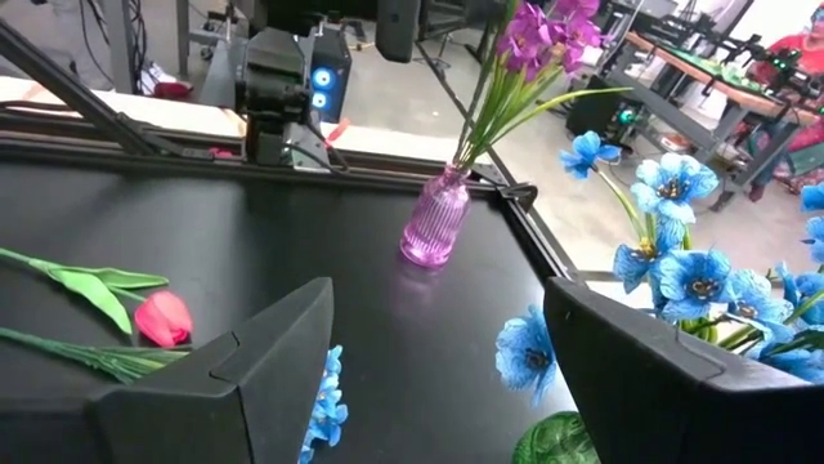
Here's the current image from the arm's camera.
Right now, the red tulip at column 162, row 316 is 0.316 metres from the gripper tips.
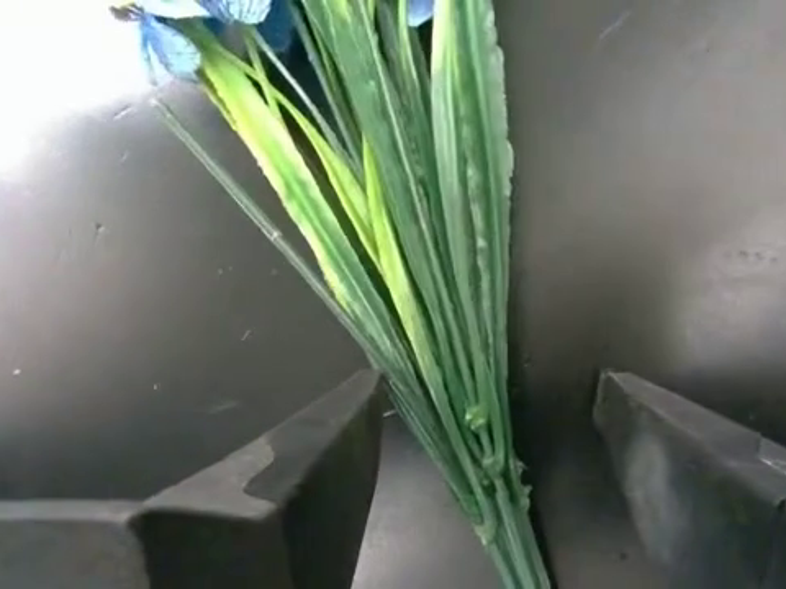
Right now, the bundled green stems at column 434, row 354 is 0.015 metres from the gripper tips.
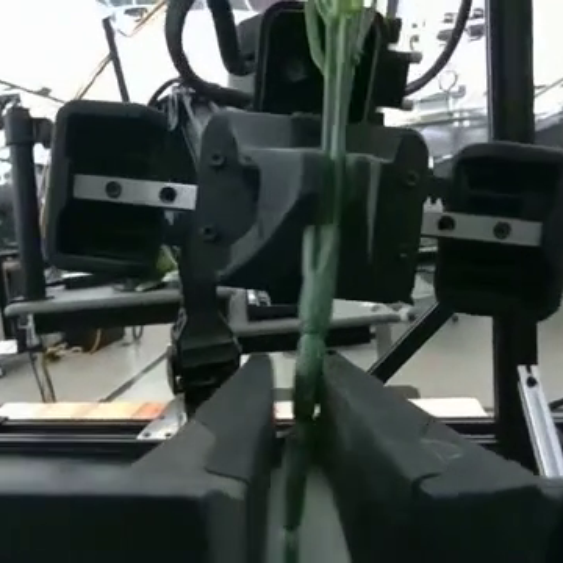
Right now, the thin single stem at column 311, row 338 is 0.012 metres from the gripper tips.
